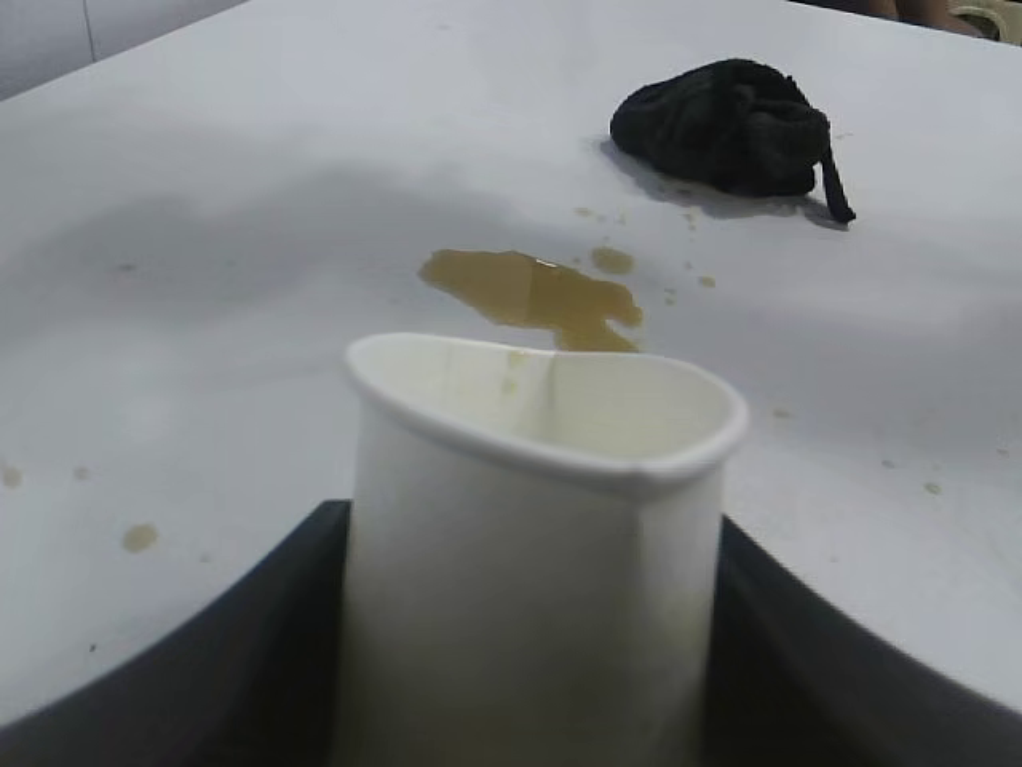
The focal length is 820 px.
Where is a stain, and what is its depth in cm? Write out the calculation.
Location: (519, 291)
Edge pixels: (428, 262), (609, 323)
Size in the image = √((609 - 428)² + (323 - 262)²) = 191 px
Actual size ≈ 6.9 cm
Depth = focal length × actual size / size in the image = 820 × 6.9 / 191 = 29.6 cm
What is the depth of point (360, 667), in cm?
10.1
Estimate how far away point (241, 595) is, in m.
0.090
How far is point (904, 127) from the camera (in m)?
0.460
